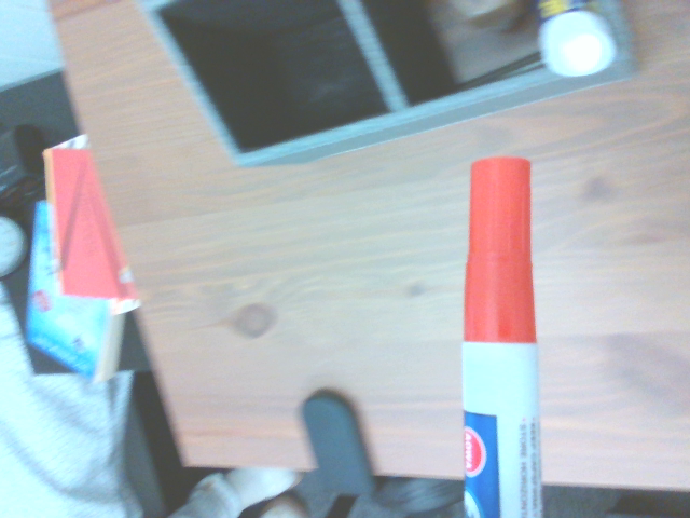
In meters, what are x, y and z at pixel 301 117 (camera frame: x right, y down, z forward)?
(-0.025, -0.076, 0.366)

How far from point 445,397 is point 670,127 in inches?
7.16

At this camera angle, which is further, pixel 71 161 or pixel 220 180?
pixel 71 161

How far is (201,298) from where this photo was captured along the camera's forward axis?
43.5cm

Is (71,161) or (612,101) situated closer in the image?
(612,101)

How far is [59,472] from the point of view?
42.58 inches

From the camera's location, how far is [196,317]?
0.44 meters

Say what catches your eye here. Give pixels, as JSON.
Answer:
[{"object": "red cap", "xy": [500, 248]}]

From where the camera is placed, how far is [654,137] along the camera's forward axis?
0.985 ft

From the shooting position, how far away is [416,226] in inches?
14.11

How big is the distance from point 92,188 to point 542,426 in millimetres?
632

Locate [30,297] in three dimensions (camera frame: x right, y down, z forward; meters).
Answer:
(-0.458, 0.064, 0.958)

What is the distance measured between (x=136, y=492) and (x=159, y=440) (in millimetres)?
97

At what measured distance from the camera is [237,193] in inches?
15.90

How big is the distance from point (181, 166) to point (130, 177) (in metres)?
0.04

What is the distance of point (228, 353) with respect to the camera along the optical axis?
43.5 cm

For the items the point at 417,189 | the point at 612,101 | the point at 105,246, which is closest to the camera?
the point at 612,101

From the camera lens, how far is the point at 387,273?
1.223 feet
